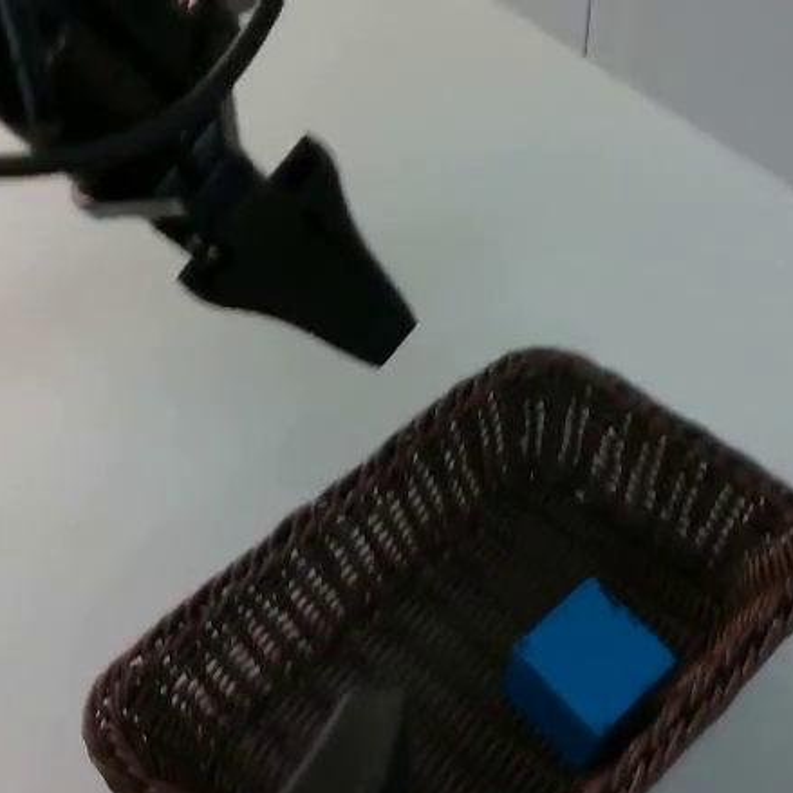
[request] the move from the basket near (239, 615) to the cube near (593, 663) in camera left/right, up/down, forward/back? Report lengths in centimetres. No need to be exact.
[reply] right: 15; down: 2; back: 3
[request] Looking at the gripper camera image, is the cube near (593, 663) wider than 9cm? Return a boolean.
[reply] False
